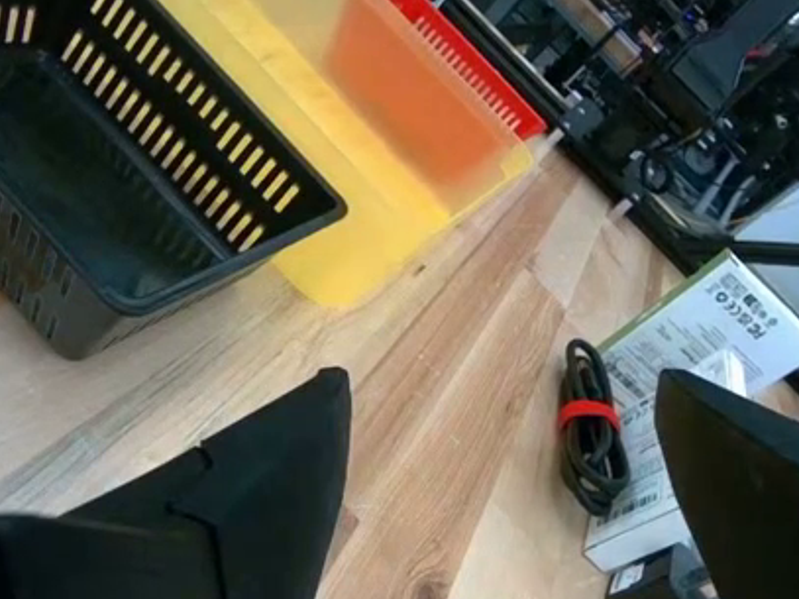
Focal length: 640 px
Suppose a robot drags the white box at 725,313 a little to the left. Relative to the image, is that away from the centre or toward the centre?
toward the centre
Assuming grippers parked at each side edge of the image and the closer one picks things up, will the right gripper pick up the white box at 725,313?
yes
